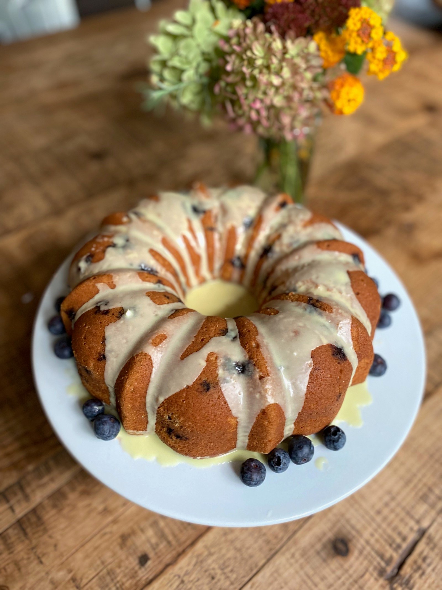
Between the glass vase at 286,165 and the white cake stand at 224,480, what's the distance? ~13.2 in
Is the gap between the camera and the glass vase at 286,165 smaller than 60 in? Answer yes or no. Yes
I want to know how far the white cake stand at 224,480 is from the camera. ~19.1 in
